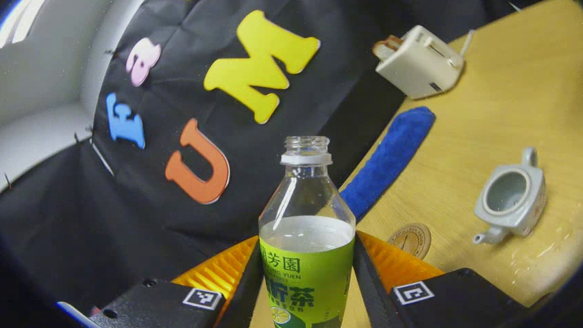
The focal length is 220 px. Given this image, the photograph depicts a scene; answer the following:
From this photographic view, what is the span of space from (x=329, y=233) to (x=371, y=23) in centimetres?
67.7

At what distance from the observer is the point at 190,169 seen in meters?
0.737

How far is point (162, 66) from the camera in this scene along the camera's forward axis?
640 mm

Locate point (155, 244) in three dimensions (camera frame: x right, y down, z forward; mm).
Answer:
(-557, 389, 706)

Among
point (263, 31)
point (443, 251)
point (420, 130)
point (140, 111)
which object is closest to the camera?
point (443, 251)

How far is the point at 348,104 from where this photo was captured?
22.56 inches

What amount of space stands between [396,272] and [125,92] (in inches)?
43.75

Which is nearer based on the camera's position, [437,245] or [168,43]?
[437,245]

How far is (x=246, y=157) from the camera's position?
66.7 cm

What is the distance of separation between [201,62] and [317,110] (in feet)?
1.415

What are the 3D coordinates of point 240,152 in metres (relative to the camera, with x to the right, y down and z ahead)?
(-0.159, -0.040, 0.667)

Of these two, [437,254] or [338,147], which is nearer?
[437,254]

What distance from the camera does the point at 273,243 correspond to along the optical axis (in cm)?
10.2

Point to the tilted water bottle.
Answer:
(307, 237)

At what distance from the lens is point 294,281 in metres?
0.098

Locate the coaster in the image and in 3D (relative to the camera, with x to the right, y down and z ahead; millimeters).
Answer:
[410,239], at (164, 125, 256)

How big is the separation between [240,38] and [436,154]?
64.9cm

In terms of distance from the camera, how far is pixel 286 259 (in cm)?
9.8

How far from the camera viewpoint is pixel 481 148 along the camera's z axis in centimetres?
22.7
